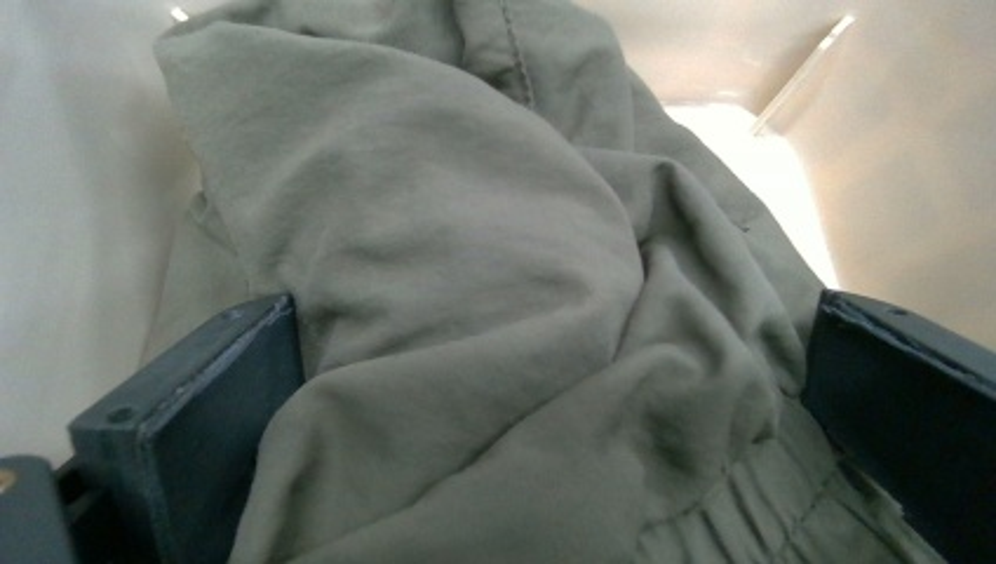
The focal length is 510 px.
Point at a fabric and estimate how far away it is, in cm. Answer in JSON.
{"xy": [555, 287], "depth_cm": 8.3}
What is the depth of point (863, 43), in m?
0.13
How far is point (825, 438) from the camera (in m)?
0.09
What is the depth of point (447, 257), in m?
0.09
